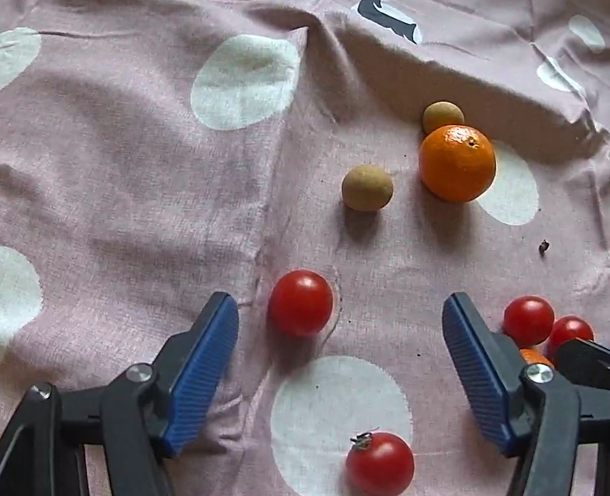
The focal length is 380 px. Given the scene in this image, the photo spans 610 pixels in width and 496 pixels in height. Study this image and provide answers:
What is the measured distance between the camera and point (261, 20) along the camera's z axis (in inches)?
8.60

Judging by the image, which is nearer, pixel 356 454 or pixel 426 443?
pixel 356 454

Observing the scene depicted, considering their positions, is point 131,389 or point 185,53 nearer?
point 131,389

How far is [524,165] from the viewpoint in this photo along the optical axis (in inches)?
9.47

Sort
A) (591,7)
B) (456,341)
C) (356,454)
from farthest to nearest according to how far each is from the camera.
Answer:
(591,7), (356,454), (456,341)

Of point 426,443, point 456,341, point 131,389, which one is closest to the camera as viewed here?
point 131,389

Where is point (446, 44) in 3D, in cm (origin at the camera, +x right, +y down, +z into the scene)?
(12.3, -17.9, 27.7)

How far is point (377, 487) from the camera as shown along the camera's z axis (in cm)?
12.5

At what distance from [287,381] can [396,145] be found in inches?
6.02

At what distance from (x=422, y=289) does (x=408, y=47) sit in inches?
6.23

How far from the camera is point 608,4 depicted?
0.329 meters

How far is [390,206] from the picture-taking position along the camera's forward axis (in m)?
0.202

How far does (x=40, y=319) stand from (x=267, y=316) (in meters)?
0.103

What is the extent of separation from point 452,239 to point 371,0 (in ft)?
0.772

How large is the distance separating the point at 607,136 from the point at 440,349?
25.1 centimetres

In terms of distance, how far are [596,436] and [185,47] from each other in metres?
0.265

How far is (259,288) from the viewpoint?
0.150 meters

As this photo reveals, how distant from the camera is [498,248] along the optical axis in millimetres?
206

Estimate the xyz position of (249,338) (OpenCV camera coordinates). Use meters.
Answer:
(-0.021, 0.033, 0.133)

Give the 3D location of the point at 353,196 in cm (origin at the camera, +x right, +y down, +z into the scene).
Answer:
(2.4, -2.6, 18.4)

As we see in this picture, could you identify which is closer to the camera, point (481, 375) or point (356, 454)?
point (481, 375)

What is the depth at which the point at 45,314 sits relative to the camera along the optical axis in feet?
0.443

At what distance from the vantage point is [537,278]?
0.664 ft
